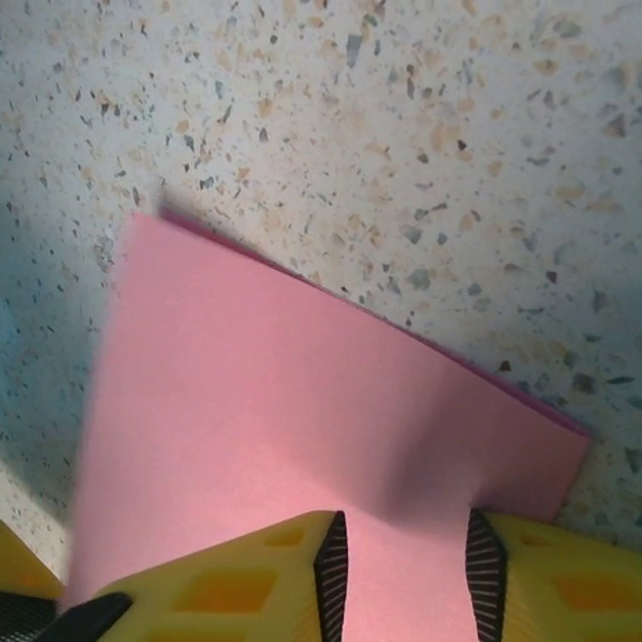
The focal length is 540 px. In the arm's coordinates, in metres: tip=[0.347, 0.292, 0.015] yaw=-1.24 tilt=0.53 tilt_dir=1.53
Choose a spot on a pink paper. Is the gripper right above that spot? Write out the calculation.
Pink paper: pixel (257, 401)
Where the gripper would land: (423, 522)
Error right in the image ≈ -0.038 m
Error up in the image ≈ 0.016 m
Image right, in the arm's axes = (cos(yaw), sin(yaw)) = (cos(-1.24), sin(-1.24)) = (0.325, -0.946)
Image up, in the arm's axes = (-sin(yaw), cos(yaw)) = (0.946, 0.325)
Move = error right × image right + error up × image up = -0.038 × (0.325, -0.946) + 0.016 × (0.946, 0.325) = (0.003, 0.041) m
Goal = tip + move = (0.347, 0.292) + (0.003, 0.041) = (0.350, 0.333) m
Distance to move = √(0.003² + 0.041²) = 0.041 m
Lined up (within 0.02 m)? 0.041 ≥ 0.02, so no
